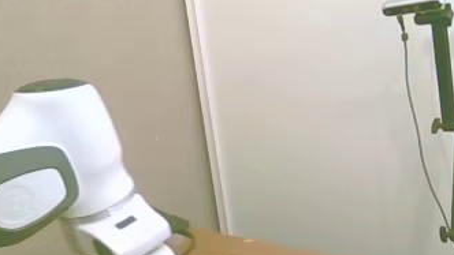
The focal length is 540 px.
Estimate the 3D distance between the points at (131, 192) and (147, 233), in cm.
5.1
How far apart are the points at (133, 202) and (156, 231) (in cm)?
4.5
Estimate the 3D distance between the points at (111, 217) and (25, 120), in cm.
12.3
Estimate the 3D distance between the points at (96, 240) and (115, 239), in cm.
2.3
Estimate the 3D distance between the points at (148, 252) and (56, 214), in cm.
9.1
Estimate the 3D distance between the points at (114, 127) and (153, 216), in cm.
9.6
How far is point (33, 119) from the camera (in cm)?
47.7
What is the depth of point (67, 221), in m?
0.54
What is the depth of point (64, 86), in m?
0.49
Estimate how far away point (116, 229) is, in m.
0.52
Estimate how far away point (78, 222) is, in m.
0.53
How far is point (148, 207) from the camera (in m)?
0.55
